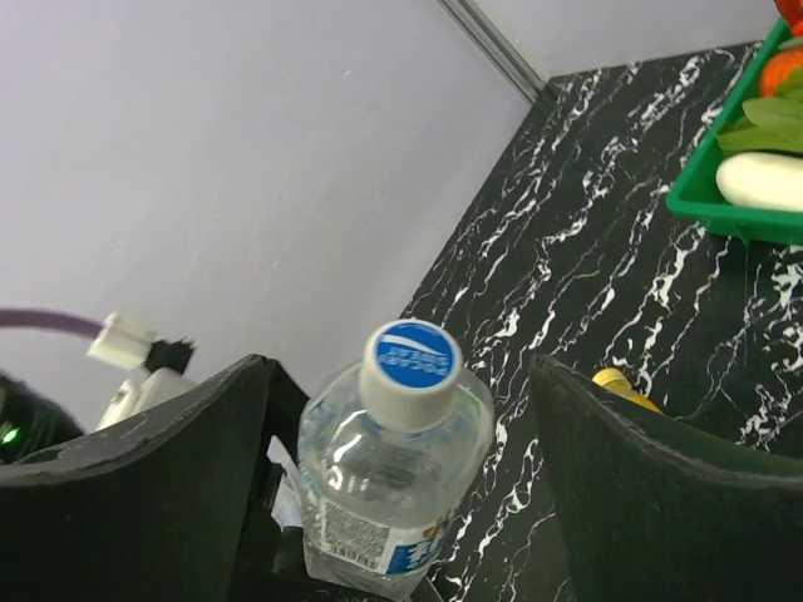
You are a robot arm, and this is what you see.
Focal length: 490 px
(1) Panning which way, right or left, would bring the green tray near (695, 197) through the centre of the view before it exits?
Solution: right
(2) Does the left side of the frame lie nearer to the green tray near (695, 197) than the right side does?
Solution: no
